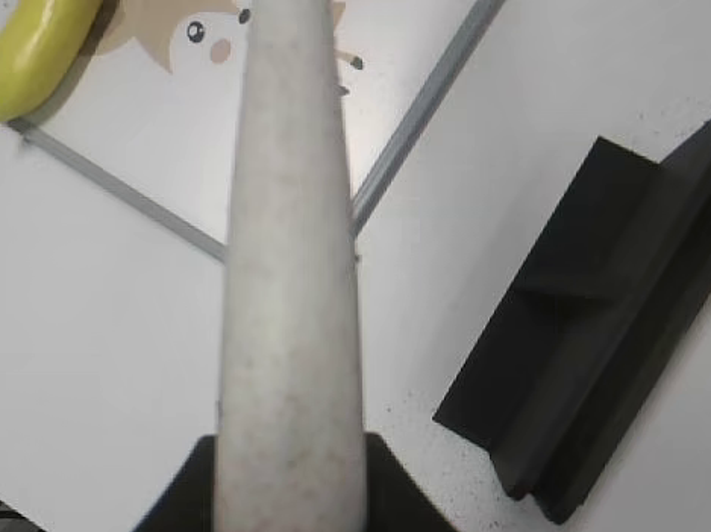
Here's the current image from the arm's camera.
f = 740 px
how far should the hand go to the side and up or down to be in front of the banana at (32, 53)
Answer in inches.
5 inches to the left, then 2 inches up
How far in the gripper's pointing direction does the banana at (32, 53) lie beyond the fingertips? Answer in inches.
12 inches
